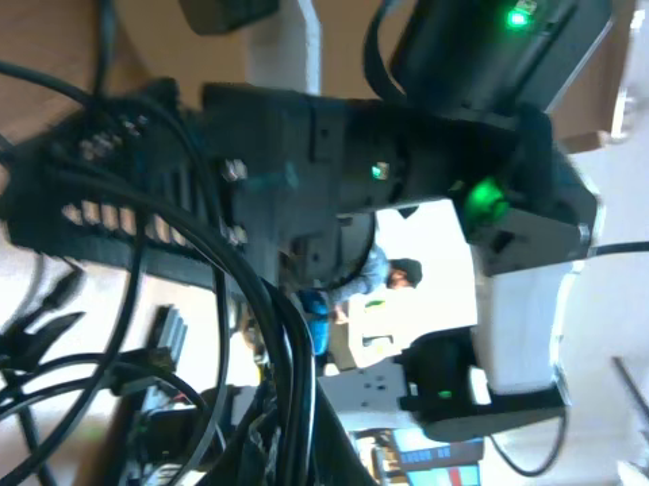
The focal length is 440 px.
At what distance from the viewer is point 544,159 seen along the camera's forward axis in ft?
0.713

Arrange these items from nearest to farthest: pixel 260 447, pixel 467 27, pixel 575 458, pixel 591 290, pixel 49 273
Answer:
pixel 260 447
pixel 467 27
pixel 49 273
pixel 591 290
pixel 575 458

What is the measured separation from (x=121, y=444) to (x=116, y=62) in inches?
22.17

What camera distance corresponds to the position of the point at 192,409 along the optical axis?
52.7cm

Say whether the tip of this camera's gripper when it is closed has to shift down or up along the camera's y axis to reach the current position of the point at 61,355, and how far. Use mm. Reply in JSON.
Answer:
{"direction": "down", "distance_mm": 89}

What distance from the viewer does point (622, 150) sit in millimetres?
2496

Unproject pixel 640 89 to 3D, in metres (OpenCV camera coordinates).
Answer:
(1.606, -0.783, 2.313)

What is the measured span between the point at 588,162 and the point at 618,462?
2.678 metres

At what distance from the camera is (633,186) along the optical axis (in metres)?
2.619

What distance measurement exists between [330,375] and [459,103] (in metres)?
0.350

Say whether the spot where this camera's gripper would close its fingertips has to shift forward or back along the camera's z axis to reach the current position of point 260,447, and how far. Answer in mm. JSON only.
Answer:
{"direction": "back", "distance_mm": 31}

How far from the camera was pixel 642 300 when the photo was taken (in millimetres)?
3024

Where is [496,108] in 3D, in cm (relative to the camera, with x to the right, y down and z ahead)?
(7.8, -6.1, 20.3)

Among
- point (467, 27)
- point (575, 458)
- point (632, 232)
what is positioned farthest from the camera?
point (575, 458)

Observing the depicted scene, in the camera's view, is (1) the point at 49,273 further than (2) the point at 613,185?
No

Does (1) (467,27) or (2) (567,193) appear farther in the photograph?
(2) (567,193)

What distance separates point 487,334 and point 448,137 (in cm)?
19.3

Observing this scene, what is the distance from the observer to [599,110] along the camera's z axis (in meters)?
0.802

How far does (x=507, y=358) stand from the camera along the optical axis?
0.364 meters

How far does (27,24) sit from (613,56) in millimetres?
856

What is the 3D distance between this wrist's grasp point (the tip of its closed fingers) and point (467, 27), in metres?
0.157

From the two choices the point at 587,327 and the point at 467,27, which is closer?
the point at 467,27

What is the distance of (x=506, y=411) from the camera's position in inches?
15.58

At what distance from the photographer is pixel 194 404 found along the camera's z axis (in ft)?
1.766

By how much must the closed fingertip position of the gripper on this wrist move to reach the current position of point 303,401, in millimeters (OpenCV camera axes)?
(3, -6, -18)

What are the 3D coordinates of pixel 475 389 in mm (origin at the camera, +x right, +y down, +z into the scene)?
(139, 136, 413)

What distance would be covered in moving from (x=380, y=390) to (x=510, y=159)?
298 millimetres
